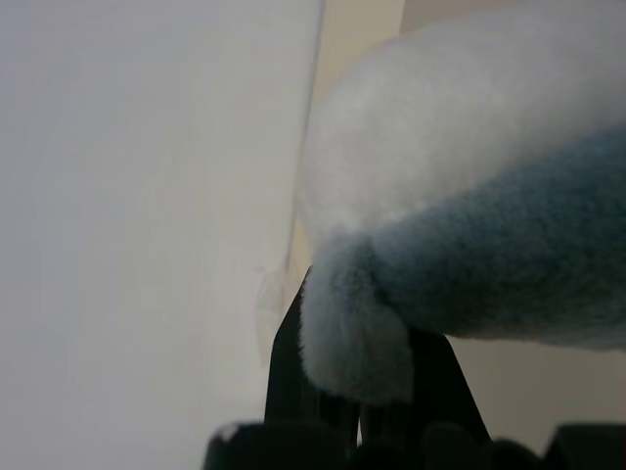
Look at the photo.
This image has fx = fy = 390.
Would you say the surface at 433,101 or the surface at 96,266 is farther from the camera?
The surface at 96,266
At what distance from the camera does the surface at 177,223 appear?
~20.6 in
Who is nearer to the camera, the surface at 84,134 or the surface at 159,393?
The surface at 84,134
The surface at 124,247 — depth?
~19.9 in
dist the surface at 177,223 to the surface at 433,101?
~19.2 in
